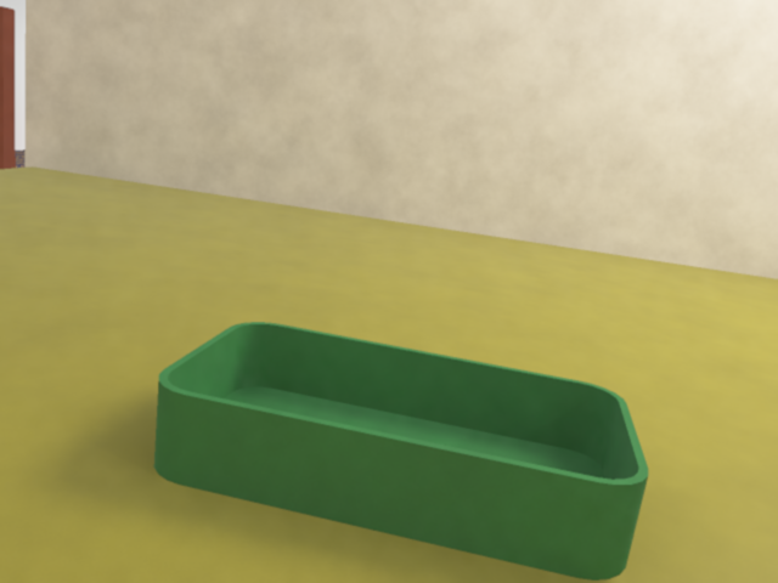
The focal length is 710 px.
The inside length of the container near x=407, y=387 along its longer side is 7.1 inches.
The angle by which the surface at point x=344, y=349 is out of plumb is 0°.
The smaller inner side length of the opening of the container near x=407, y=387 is 3.7 inches.
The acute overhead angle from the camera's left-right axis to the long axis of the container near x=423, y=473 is 12°.
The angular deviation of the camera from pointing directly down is 76°.
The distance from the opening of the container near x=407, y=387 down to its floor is 1.3 inches.
